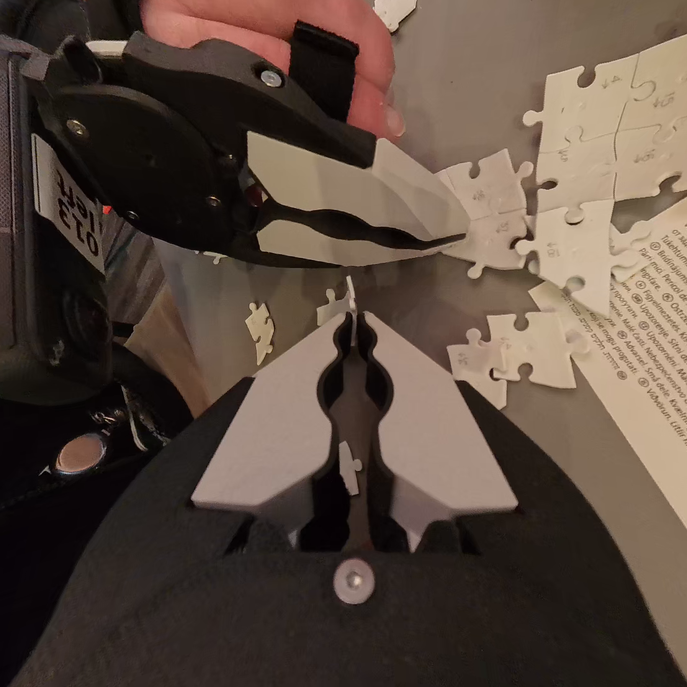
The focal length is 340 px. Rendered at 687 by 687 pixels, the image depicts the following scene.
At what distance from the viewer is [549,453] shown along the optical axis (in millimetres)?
119

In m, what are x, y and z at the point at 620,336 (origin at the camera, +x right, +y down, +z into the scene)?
(0.094, -0.002, 0.111)

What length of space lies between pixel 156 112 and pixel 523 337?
143mm

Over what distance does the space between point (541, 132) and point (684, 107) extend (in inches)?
1.64

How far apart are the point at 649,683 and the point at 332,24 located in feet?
0.550

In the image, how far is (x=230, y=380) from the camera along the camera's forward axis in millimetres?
260

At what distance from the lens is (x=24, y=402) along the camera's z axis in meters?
0.097

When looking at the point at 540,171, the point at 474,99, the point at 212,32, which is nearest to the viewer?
the point at 212,32

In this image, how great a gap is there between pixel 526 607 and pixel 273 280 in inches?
8.89

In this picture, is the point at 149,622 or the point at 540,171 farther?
the point at 540,171

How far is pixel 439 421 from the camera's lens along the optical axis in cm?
8.1

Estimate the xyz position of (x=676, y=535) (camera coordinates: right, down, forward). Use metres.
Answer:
(0.098, 0.056, 0.095)

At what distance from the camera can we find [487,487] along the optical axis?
66 millimetres

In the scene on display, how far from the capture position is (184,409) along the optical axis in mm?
310

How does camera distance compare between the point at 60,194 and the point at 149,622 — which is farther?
the point at 60,194

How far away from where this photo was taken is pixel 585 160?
0.406 ft

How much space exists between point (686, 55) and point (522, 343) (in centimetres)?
10.2

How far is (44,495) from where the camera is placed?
0.682 ft

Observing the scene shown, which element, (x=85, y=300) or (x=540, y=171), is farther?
(x=540, y=171)

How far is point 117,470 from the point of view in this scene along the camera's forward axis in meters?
0.238

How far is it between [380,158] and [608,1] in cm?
11.4

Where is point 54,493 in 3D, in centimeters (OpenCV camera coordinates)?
(-17.7, 9.3, 21.1)

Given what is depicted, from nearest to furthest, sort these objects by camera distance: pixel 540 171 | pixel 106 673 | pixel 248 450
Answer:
pixel 106 673 → pixel 248 450 → pixel 540 171
